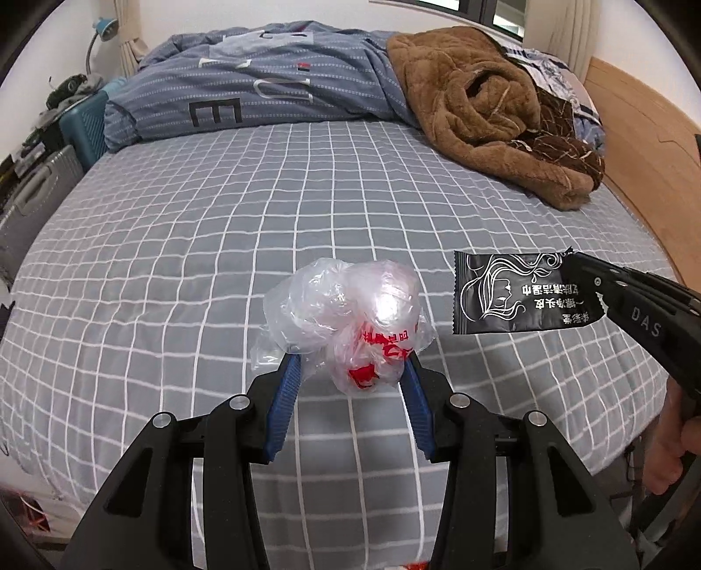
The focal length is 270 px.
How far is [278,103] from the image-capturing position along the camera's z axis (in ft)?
1.899

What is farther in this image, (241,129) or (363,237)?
(241,129)

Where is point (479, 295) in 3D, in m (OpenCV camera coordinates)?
(0.092, 0.005, 0.173)

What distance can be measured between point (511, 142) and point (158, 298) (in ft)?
2.544

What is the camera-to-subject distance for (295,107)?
0.595 meters

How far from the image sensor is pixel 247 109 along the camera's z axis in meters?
0.575

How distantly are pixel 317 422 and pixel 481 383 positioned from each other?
16.6 cm

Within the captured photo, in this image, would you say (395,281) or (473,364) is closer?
(395,281)

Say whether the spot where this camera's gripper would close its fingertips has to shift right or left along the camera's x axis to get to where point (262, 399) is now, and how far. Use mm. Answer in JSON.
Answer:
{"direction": "left", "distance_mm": 27}

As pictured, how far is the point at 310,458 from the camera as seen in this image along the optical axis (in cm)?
19.1

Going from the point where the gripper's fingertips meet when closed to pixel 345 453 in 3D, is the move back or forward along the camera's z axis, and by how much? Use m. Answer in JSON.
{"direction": "forward", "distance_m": 0.065}

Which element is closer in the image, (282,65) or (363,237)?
(363,237)

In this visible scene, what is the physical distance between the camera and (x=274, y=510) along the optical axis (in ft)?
0.525

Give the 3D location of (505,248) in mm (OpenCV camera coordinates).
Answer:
(248, -62, 371)

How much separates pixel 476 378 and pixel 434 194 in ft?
1.099

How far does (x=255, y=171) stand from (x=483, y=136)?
0.529 meters

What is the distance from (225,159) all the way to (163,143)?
12.96 inches

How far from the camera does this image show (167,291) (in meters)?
0.280

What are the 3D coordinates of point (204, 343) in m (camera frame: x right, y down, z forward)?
(-0.147, 0.057, 0.244)

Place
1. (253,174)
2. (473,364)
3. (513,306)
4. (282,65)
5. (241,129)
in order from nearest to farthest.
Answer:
(513,306), (473,364), (253,174), (282,65), (241,129)

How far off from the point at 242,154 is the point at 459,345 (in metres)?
0.558

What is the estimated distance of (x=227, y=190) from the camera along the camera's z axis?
41.8 centimetres

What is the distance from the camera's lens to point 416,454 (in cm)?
19.6

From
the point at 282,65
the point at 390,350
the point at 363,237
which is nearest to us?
the point at 390,350

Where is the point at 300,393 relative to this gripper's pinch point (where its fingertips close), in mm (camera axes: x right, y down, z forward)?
(-44, 62, 101)

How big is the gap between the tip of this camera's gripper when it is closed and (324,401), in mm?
120

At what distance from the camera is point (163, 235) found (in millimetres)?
336
